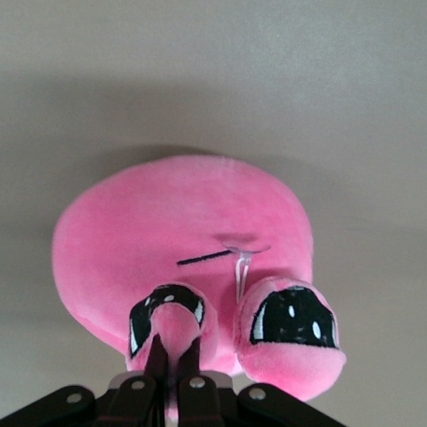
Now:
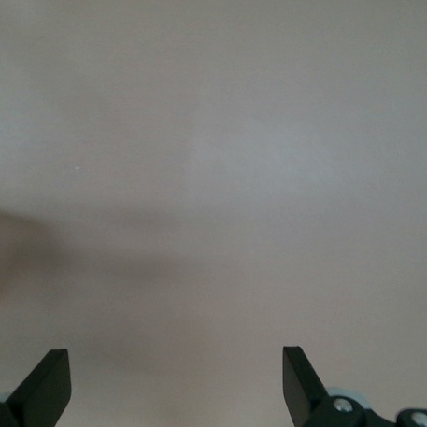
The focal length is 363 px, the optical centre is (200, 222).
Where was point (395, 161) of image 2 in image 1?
out of view
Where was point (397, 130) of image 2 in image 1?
out of view
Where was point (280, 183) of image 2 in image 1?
[274, 96]
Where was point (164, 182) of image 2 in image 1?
[54, 94]
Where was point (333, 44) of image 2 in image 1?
out of view
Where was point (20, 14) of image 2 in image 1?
out of view
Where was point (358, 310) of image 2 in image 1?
[388, 309]
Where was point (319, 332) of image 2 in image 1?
hidden
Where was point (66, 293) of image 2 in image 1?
out of view
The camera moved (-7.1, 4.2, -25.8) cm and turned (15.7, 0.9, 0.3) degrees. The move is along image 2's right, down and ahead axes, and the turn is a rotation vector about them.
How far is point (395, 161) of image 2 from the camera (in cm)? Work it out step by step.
In image 1: out of view, so can't triangulate
Depth ~ 56.1 cm
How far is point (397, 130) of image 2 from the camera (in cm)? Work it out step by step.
In image 1: out of view, so can't triangulate
Depth ~ 55.5 cm
